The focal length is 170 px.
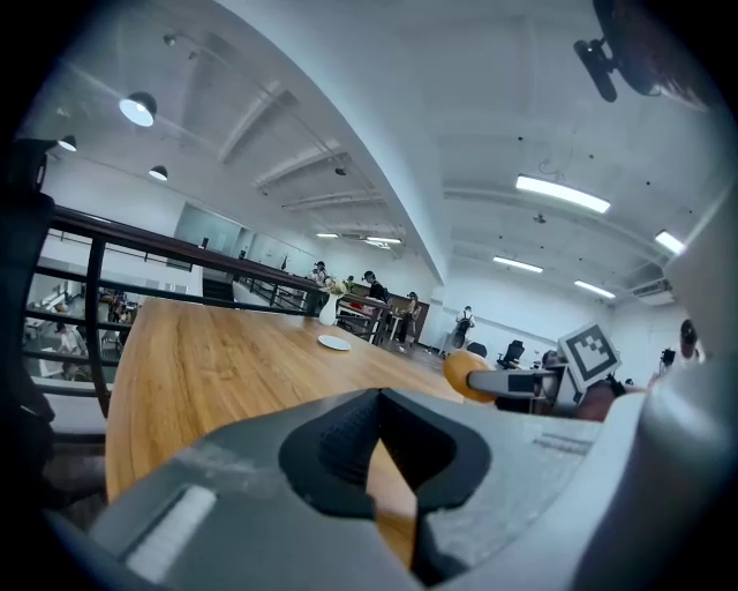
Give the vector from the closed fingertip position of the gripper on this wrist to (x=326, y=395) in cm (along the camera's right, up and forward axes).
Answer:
(-12.2, -18.2, 27.9)

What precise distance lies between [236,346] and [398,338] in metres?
5.080

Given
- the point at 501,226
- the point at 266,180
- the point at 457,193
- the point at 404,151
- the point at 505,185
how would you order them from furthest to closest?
the point at 266,180 → the point at 501,226 → the point at 457,193 → the point at 505,185 → the point at 404,151

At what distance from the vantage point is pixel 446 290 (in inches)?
203.70

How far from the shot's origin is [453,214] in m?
3.566

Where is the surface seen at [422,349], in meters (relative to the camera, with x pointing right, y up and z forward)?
(1.499, -1.504, 5.081)

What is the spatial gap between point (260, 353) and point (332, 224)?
6668mm

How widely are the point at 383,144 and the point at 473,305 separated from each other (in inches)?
190.00

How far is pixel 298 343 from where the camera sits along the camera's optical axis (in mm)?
644

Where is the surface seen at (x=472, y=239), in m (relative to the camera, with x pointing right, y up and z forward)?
(2.631, 1.605, 4.143)

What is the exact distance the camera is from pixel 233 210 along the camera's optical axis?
4480mm

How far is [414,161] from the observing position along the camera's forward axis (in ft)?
5.968

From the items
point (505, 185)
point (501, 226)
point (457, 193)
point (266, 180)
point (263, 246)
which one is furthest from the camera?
point (263, 246)

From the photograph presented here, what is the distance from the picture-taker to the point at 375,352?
0.862 meters

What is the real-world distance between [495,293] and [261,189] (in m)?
8.397

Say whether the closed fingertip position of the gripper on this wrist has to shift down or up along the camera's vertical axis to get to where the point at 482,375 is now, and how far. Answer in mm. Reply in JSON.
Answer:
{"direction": "down", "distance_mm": 42}

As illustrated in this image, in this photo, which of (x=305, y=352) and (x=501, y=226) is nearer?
(x=305, y=352)

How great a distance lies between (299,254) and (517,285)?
730.1 centimetres

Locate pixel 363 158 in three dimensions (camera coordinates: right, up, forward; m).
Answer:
(-0.082, 1.232, 1.277)

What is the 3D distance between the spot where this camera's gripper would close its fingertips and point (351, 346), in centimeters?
75.0

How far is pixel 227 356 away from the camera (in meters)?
0.365

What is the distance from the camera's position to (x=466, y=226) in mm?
3845

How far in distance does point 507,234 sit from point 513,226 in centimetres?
38.3

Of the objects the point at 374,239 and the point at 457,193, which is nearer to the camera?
the point at 457,193

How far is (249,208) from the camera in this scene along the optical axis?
4.900m

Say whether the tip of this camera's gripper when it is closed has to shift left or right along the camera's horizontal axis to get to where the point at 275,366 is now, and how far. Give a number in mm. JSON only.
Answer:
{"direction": "left", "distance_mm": 276}

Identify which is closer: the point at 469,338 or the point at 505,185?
the point at 505,185
